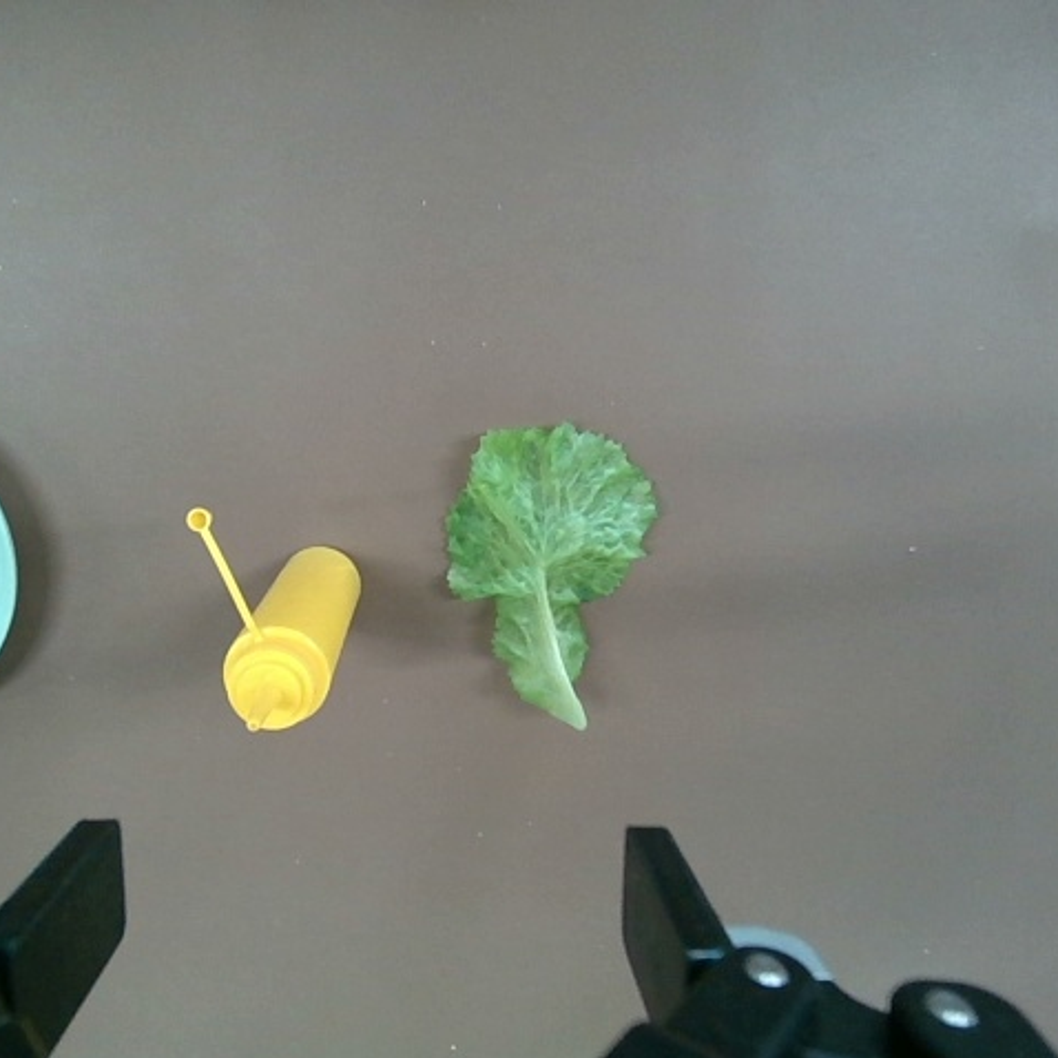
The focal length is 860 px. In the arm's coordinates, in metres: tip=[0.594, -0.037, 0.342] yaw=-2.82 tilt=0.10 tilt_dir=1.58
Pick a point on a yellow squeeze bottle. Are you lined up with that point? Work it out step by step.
Yellow squeeze bottle: at (282, 662)
Going straight down, the gripper lands at: (430, 511)
Offset right in the image: about -0.060 m
Offset up in the image: about -0.037 m
Image right, in the arm's axes = (cos(yaw), sin(yaw)) = (cos(-2.82), sin(-2.82)) = (-0.949, -0.316)
Image up, in the arm's axes = (-sin(yaw), cos(yaw)) = (0.316, -0.949)
Move = offset right * image right + offset up * image up = -0.060 * (-0.949, -0.316) + (-0.037) * (0.316, -0.949) = (0.045, 0.054) m
New position = tip + move = (0.594, -0.037) + (0.045, 0.054) = (0.639, 0.017) m
Length of the move = sqrt(0.045^2 + 0.054^2) = 0.070 m
Lined up (within 0.02 m)? 0.070 >= 0.02, so no
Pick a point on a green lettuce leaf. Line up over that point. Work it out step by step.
Green lettuce leaf: at (552, 519)
Going straight down, the gripper lands at: (430, 511)
Offset right in the image: about 0.069 m
Offset up in the image: about -0.002 m
Image right, in the arm's axes = (cos(yaw), sin(yaw)) = (cos(-2.82), sin(-2.82)) = (-0.949, -0.316)
Image up, in the arm's axes = (-sin(yaw), cos(yaw)) = (0.316, -0.949)
Move = offset right * image right + offset up * image up = 0.069 * (-0.949, -0.316) + (-0.002) * (0.316, -0.949) = (-0.066, -0.020) m
New position = tip + move = (0.594, -0.037) + (-0.066, -0.020) = (0.528, -0.057) m
Length of the move = sqrt((-0.066)^2 + (-0.020)^2) = 0.069 m
Already lined up (within 0.02 m)? 0.069 >= 0.02, so no
